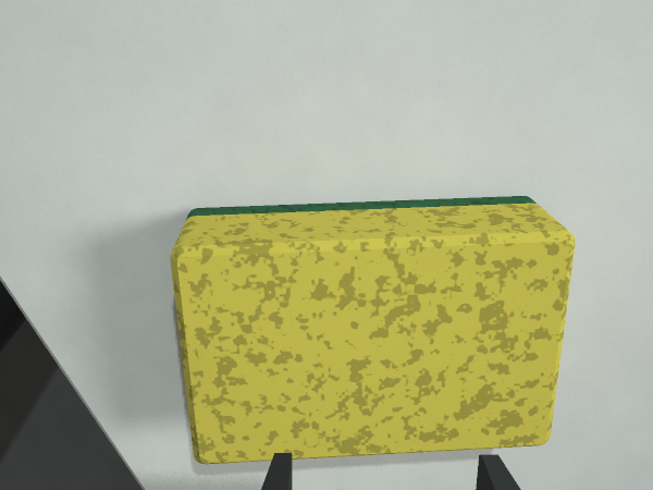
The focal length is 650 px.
Seen from the camera, the surface at (436, 120) lies at a depth of eighteen centimetres.
The picture puts the sponge seen at (370, 327) at a depth of seventeen centimetres.
The 3D distance between the surface at (436, 120) and the sponge seen at (370, 327) comes to six centimetres.
The surface at (35, 207) lies at roughly eighteen centimetres from the camera.
Seen from the camera, the surface at (152, 170) lies at a depth of eighteen centimetres.
Along the camera's viewing axis, the surface at (510, 114) is eighteen centimetres out.
The direct distance between the surface at (35, 207) and the surface at (152, 170) works out to four centimetres.
